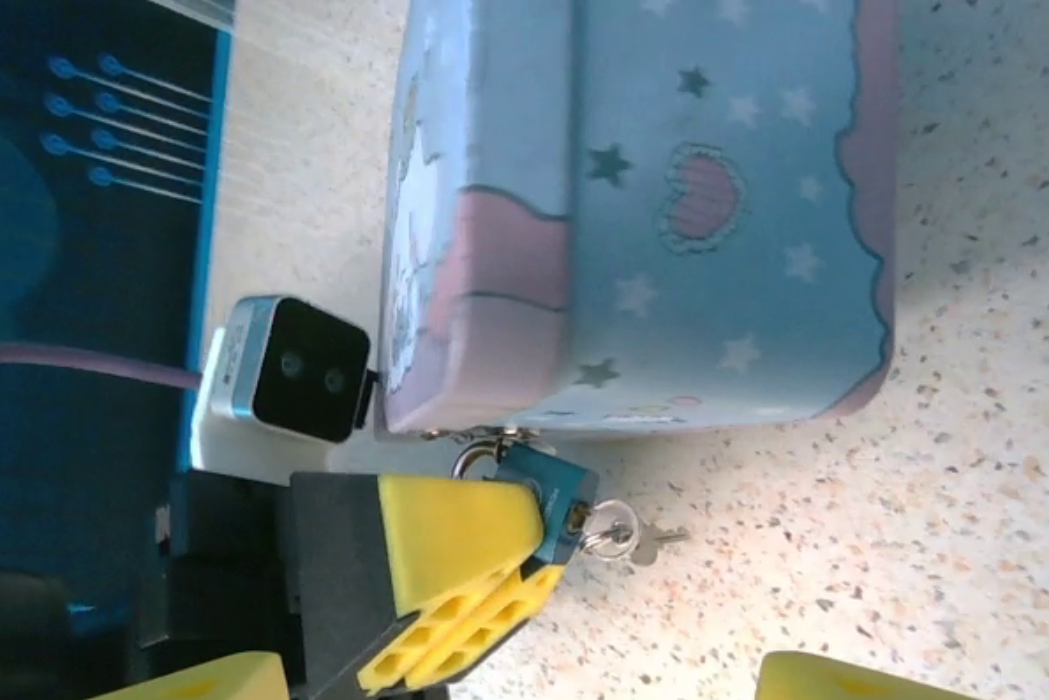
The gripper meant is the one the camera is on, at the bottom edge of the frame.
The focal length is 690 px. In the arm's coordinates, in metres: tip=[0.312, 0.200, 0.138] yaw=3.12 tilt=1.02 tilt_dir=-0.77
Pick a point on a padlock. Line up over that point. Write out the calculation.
Padlock: at (543, 482)
Where the gripper would land: (911, 615)
Offset right in the image ≈ -0.052 m
Offset up in the image ≈ 0.034 m
Image right, in the arm's axes = (cos(yaw), sin(yaw)) = (cos(3.12), sin(3.12)) = (-1.000, 0.022)
Image up, in the arm's axes = (-sin(yaw), cos(yaw)) = (-0.022, -1.000)
Move = offset right × image right + offset up × image up = -0.052 × (-1.000, 0.022) + 0.034 × (-0.022, -1.000) = (0.051, -0.035) m
Goal = tip + move = (0.312, 0.200) + (0.051, -0.035) = (0.363, 0.165) m
Length of the move = √(0.051² + (-0.035)²) = 0.062 m
Lined up before moving (within 0.02 m)? 0.062 ≥ 0.02, so no
